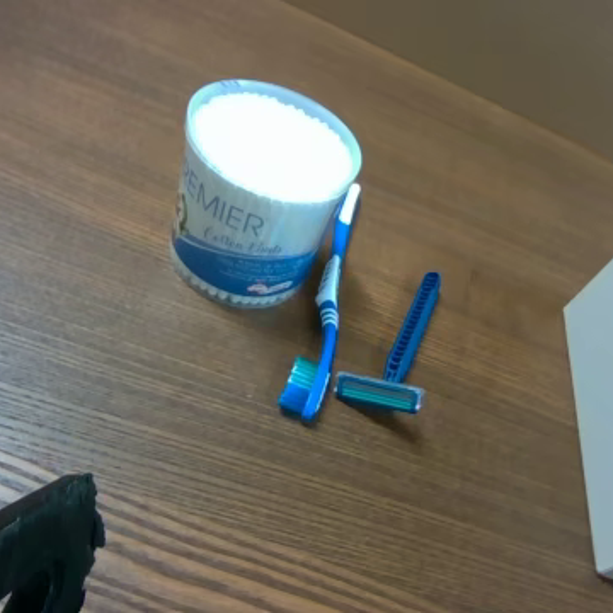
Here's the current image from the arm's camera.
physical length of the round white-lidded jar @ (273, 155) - 4.2 inches.
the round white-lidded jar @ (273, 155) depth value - 9.7 inches.
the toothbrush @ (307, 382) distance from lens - 10.2 inches.
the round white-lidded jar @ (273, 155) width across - 2.7 inches.
